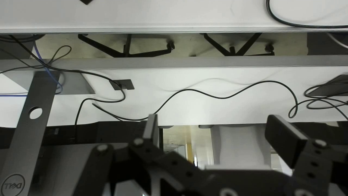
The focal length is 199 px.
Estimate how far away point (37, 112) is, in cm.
59.3
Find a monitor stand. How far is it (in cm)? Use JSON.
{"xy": [30, 136], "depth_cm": 54.7}
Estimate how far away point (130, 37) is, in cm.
150.9
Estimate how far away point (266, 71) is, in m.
0.658
